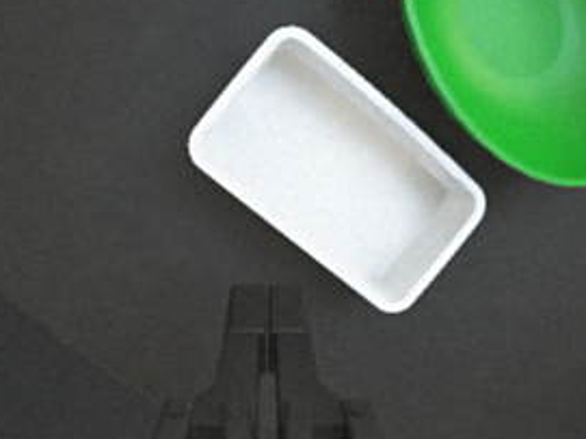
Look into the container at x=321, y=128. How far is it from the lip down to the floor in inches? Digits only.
1.3
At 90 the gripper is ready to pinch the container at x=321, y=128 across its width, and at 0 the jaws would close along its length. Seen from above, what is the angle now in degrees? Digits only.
39
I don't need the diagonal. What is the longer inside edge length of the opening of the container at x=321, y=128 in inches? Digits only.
4.3
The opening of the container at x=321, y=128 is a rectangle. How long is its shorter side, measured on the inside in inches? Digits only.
2.4
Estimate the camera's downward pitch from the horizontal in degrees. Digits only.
77
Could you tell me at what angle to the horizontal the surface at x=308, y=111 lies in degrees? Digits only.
0
